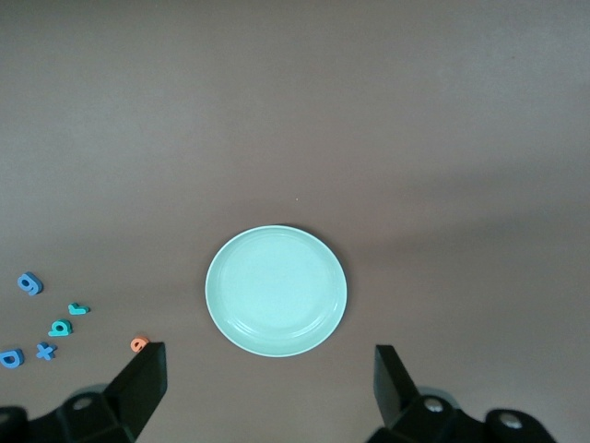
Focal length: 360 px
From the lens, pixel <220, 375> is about 0.563 metres away.
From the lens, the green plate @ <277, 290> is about 0.520 metres away.
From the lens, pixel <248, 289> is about 0.521 metres away.
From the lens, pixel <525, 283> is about 0.511 metres away.
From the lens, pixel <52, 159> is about 0.490 metres away.
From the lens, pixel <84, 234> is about 0.514 metres away.
